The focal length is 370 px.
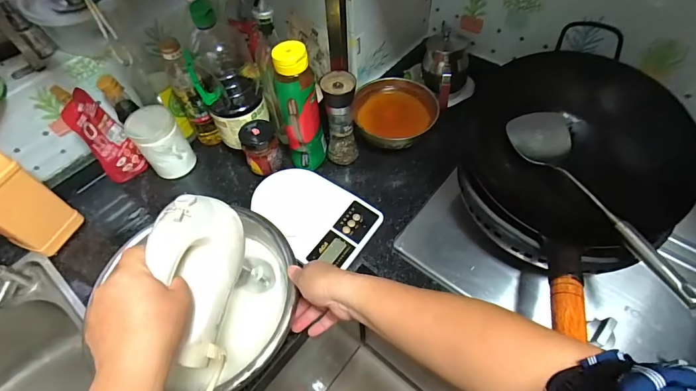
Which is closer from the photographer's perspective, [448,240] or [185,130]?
[448,240]

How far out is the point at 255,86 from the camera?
674mm

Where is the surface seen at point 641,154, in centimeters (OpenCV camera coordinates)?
(41.5, -5.8, 52.4)

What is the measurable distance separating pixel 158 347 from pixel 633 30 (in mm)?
834

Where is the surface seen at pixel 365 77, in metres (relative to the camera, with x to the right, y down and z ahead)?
(0.037, -0.251, 0.786)

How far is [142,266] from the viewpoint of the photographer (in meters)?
0.33

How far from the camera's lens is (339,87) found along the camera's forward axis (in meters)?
0.61

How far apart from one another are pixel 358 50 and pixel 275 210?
348 millimetres

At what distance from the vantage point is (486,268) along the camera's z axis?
1.919 feet

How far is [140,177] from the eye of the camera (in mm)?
750

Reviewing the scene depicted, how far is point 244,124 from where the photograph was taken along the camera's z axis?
68.0 centimetres

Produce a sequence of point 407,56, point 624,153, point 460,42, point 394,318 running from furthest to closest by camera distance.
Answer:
point 407,56 → point 460,42 → point 624,153 → point 394,318

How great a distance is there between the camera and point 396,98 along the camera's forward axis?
788mm

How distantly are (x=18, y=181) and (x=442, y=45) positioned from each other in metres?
0.77

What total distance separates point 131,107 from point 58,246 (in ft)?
0.91

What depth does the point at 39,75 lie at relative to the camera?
604 millimetres

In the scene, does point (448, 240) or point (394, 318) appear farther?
point (448, 240)

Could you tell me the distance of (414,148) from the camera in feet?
2.46

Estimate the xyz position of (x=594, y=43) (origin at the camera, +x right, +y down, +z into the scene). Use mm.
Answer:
(445, -274, 670)

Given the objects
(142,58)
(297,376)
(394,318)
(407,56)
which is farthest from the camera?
(297,376)

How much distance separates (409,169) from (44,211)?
2.087 feet

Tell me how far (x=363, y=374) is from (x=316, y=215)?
0.79 metres

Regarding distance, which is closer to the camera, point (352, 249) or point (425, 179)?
point (352, 249)
